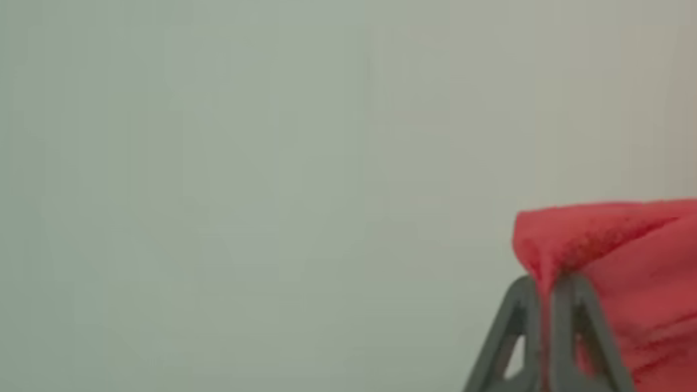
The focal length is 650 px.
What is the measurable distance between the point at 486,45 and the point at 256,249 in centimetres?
16.2

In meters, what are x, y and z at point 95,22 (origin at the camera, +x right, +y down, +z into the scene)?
(-0.114, -0.080, 0.354)

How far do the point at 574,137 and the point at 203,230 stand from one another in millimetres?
200

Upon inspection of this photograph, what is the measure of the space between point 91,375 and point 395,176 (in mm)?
211

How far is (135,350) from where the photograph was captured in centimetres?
39.8

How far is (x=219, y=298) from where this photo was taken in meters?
0.381

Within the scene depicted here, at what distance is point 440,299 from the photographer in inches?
14.14

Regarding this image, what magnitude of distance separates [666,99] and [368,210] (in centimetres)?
16.6

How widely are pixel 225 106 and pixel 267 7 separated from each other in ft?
0.172

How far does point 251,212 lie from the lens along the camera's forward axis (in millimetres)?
365

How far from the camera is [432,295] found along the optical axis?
36.0 centimetres

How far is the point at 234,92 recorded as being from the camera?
0.351m

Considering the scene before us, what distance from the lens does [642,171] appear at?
1.052 feet

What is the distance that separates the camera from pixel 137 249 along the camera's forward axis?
381 millimetres

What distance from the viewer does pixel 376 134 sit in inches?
13.49

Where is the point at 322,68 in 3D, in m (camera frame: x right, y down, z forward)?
(-0.011, -0.061, 0.340)

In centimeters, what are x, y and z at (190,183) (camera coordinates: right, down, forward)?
(-7.8, -0.5, 36.7)

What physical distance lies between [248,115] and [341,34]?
0.202ft
